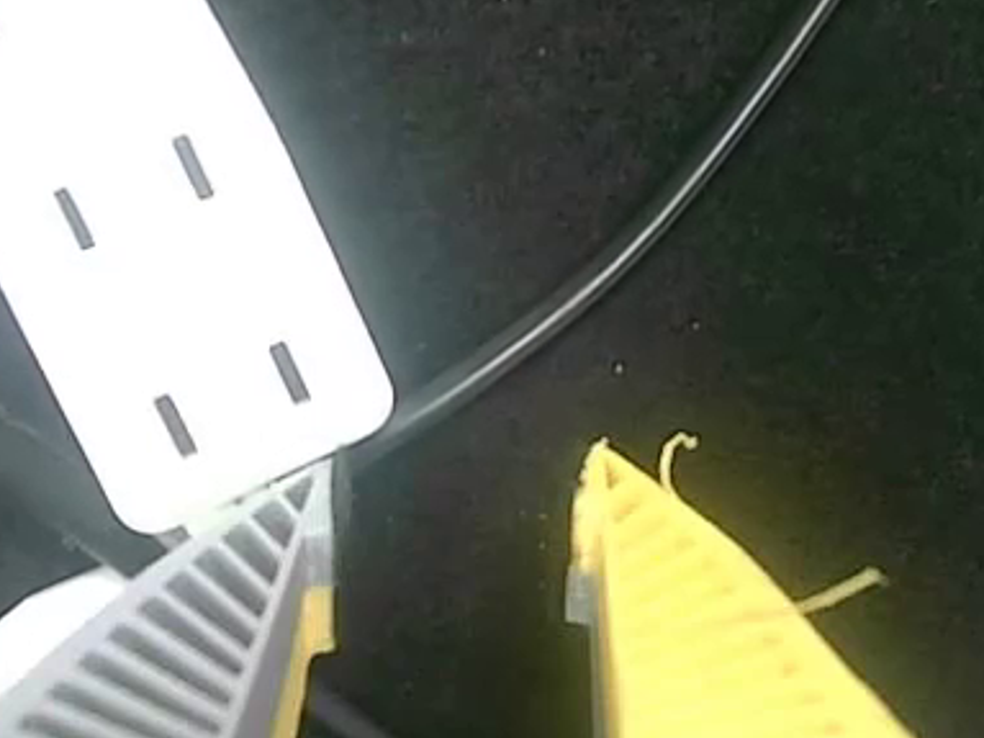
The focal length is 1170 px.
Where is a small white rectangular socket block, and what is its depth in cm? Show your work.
Location: (140, 209)
Edge pixels: (4, 287), (284, 147)
Apparent size = sqrt((284 - 4)^2 + (287 - 147)^2) = 313 px
Real size: about 2.9 cm
Distance from the camera = focal length * real size / apparent size = 1170 * 2.9 / 313 = 10.8 cm
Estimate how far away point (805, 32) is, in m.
0.144
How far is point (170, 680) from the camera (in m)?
0.096
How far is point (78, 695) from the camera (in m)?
0.093
